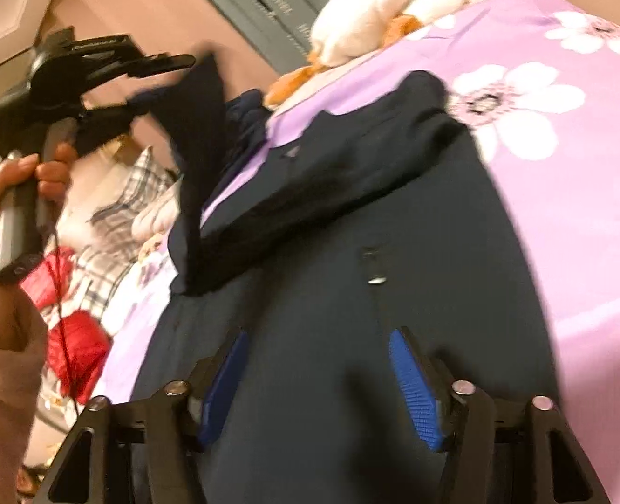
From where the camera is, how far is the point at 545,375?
8.8 cm

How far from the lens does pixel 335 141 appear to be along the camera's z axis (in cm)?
42.1

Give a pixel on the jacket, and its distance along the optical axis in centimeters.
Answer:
[346, 265], 22.4 centimeters

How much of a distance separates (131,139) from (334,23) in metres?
1.559

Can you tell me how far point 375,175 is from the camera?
0.852ft

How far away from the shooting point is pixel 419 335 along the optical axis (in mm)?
146

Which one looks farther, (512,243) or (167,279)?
(167,279)

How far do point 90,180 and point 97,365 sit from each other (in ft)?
4.433

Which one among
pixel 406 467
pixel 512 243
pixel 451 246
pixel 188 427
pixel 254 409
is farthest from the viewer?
pixel 254 409

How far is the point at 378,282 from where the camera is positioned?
0.189 meters

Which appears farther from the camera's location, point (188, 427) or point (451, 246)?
point (451, 246)

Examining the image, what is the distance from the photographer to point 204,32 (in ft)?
3.399

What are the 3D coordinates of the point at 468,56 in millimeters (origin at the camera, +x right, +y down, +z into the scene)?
(271, -344, 358)

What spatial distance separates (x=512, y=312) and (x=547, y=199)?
0.306ft

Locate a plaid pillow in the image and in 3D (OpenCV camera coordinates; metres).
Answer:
(123, 199), at (-0.913, -0.255, 1.168)

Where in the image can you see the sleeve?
[197,148]

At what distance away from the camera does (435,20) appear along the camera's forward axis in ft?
1.437

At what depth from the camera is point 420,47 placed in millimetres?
453

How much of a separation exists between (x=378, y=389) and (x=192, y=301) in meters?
0.333

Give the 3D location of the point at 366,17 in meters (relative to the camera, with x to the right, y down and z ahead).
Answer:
(0.129, -0.575, 0.518)
